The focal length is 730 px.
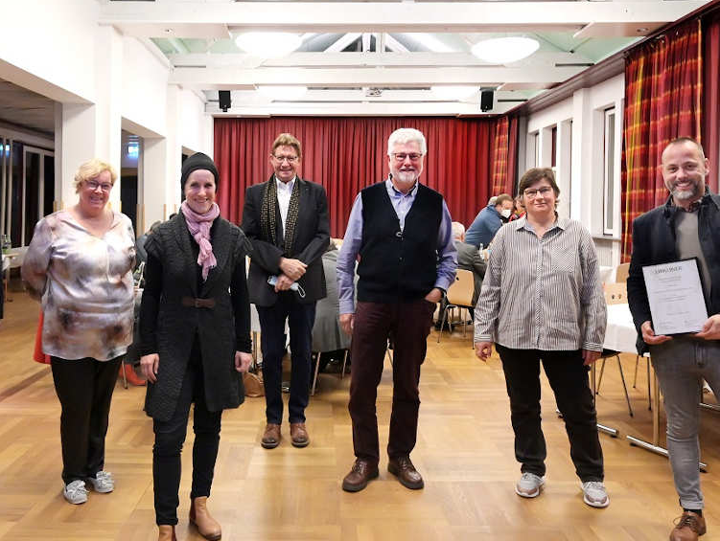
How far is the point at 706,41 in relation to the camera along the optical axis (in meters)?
6.44

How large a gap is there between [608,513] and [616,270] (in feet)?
13.3

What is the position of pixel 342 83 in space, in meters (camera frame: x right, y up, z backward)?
(-0.24, 2.50, -9.92)

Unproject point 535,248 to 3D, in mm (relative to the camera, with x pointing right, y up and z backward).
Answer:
(742, 92, -3148)

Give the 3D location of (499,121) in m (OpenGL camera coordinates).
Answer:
(2.41, 2.59, -12.95)

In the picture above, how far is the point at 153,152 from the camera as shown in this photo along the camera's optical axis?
9.86 meters

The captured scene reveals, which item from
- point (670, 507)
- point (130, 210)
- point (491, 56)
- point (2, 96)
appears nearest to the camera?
point (670, 507)

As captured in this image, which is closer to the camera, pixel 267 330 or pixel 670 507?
pixel 670 507

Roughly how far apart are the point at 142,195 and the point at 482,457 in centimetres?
713

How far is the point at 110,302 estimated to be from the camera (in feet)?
9.95

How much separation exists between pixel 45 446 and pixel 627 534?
294cm

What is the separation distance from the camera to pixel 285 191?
4.01m

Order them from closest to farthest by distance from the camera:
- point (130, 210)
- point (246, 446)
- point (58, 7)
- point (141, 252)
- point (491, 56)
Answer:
point (246, 446) < point (141, 252) < point (58, 7) < point (491, 56) < point (130, 210)

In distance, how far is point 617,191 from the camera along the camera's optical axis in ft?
28.6

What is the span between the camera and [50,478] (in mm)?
3411

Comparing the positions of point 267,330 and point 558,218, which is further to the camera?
point 267,330

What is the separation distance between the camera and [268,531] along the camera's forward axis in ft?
9.32

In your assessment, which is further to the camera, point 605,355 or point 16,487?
point 605,355

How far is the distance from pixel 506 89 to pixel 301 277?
7.36 meters

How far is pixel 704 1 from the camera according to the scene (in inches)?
256

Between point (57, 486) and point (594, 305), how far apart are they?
2527 mm

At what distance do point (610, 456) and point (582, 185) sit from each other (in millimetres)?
6458

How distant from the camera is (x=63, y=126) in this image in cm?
672
